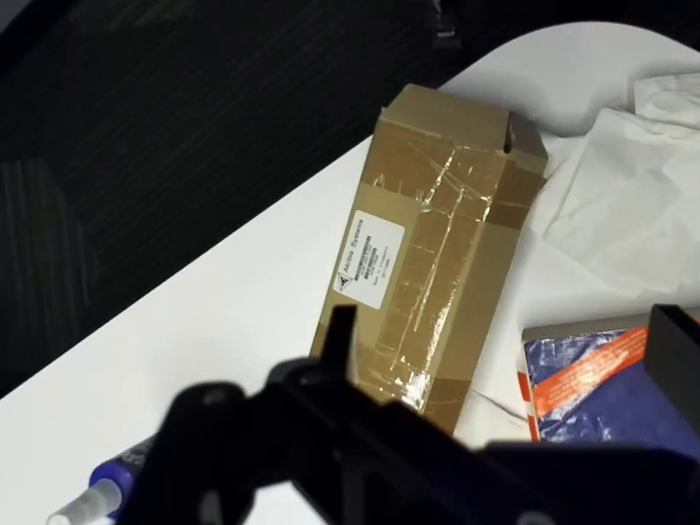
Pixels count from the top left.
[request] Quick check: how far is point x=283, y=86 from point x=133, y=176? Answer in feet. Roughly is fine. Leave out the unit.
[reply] 2
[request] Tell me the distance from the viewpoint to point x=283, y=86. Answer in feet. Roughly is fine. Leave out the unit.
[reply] 5
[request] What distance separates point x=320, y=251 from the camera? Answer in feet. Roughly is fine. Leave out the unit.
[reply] 2
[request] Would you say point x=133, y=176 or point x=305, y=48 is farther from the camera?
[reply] point x=133, y=176
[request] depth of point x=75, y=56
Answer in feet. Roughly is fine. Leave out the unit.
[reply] 5
